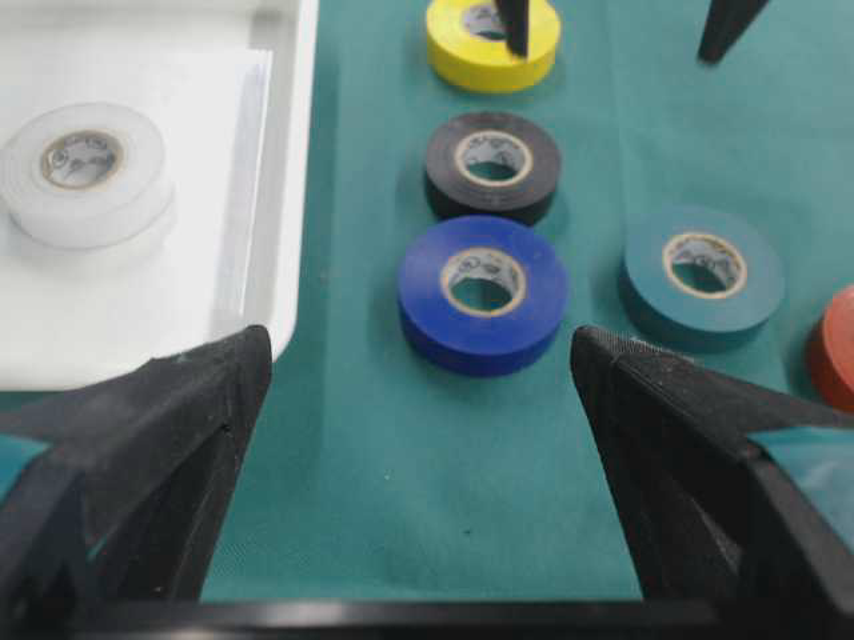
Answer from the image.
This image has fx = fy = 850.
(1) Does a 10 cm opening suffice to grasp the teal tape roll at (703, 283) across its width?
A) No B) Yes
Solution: B)
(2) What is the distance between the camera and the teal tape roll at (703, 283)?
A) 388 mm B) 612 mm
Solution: A)
